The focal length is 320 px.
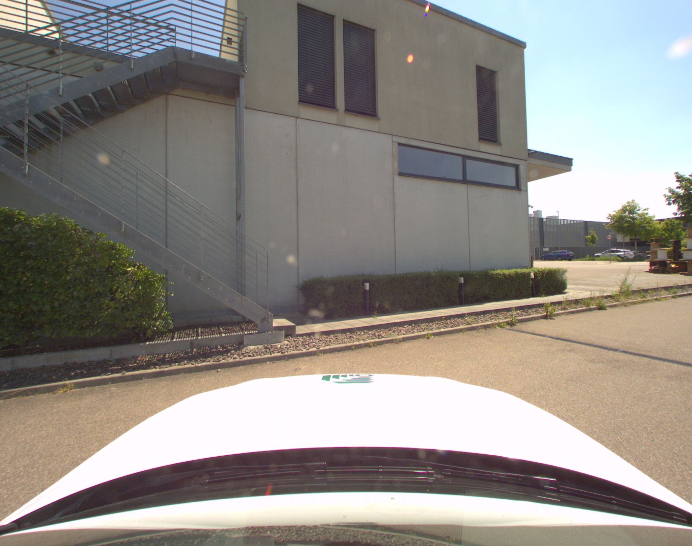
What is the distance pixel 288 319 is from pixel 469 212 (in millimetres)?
7346

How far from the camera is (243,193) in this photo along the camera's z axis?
250 inches

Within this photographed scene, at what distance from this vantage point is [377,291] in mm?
7540

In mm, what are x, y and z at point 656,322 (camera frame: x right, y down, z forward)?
(6520, 1011, 6823)

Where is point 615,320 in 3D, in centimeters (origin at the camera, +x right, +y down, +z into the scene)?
(592, 102, 712)

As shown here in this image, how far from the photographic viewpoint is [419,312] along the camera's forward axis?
7386 millimetres

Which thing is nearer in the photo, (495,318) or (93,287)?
(93,287)

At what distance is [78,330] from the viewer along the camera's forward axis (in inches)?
170

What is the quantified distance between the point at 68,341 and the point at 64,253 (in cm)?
155

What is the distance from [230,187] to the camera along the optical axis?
7.18 m

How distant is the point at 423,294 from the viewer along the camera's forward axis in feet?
26.6

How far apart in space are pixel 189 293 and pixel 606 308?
10.5m

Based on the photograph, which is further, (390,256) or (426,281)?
(390,256)

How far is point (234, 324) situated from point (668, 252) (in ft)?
89.2

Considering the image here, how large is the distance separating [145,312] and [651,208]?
4805 cm

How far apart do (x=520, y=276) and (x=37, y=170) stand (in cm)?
1093

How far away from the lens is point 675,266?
18708mm

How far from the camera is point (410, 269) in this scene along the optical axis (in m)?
9.44

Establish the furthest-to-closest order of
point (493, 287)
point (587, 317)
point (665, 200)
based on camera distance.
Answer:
point (665, 200), point (493, 287), point (587, 317)

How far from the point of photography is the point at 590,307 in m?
8.63

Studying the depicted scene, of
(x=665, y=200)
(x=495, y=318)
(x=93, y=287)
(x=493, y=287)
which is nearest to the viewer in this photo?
(x=93, y=287)

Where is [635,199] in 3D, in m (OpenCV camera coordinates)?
(32.06, -8.03, 35.11)

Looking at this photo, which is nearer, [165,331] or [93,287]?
[93,287]
